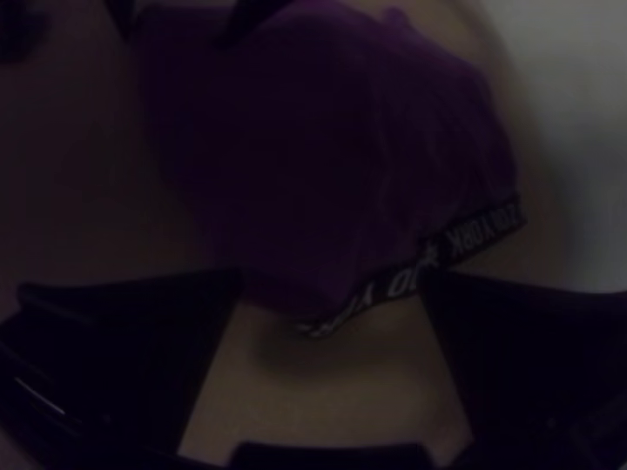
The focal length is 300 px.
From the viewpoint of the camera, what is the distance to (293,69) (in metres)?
0.18

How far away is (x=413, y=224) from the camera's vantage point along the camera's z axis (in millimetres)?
190

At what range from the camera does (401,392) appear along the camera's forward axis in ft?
0.63

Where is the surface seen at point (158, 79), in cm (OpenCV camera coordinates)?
(-9.7, -9.0, 14.6)

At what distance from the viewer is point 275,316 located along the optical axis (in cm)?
16.2

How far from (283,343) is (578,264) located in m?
0.67

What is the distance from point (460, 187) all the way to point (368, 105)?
4.34 inches

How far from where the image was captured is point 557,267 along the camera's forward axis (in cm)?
39.0

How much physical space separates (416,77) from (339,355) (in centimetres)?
25.2

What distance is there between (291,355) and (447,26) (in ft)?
1.61

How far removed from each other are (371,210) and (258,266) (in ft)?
0.22

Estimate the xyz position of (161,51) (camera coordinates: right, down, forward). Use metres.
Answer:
(-0.100, -0.113, 0.147)

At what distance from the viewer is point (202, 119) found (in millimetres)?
154

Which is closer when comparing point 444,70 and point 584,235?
point 444,70

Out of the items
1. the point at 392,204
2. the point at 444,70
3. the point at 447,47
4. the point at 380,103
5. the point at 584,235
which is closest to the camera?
the point at 392,204

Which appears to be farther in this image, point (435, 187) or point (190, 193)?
point (435, 187)

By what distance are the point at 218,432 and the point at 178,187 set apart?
0.444ft

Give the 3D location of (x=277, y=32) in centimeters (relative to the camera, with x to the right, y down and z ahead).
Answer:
(-2.9, -14.8, 18.3)

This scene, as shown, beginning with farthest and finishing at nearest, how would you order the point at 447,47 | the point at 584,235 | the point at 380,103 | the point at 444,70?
the point at 584,235
the point at 447,47
the point at 444,70
the point at 380,103

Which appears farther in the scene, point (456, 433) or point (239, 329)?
point (456, 433)

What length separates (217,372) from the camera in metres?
0.14

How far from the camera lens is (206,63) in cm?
15.9

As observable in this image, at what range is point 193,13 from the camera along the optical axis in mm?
158
